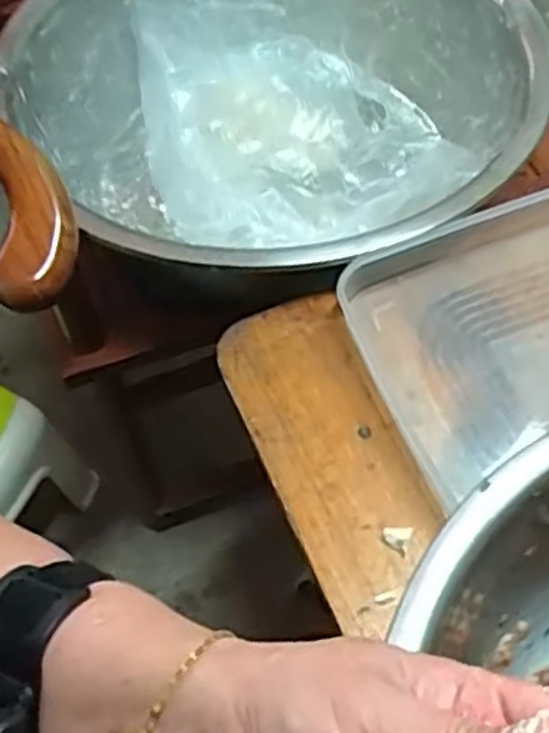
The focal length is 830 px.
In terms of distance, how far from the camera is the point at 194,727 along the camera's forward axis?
28.0 cm

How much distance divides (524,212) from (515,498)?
0.321m

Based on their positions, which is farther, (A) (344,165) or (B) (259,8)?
(B) (259,8)

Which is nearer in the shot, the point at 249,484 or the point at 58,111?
the point at 58,111

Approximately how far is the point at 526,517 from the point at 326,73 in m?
0.582

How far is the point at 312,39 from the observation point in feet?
2.984

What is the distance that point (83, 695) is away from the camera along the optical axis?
301 mm

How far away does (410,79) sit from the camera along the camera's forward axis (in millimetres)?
945

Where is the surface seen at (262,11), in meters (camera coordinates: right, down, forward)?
(-0.013, -0.397, 0.919)

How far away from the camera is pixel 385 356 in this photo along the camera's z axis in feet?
1.969

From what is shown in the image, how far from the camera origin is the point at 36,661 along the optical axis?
0.311m

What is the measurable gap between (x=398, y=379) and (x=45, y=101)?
18.71 inches

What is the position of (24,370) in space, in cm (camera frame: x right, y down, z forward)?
(-37.6, 0.6, 125.7)

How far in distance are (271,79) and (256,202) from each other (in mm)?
174

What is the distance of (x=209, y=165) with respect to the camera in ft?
2.447

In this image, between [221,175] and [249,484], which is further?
[249,484]

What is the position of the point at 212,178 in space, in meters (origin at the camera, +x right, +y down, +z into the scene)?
(-0.056, -0.170, 0.748)

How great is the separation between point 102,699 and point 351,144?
613 mm

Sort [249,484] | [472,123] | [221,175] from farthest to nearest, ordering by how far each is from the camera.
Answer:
[249,484]
[472,123]
[221,175]

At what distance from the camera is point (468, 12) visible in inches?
31.86

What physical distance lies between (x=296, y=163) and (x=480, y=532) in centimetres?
45.4

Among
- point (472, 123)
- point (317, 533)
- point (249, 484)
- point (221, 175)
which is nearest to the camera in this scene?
point (317, 533)

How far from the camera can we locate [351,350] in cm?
61.4
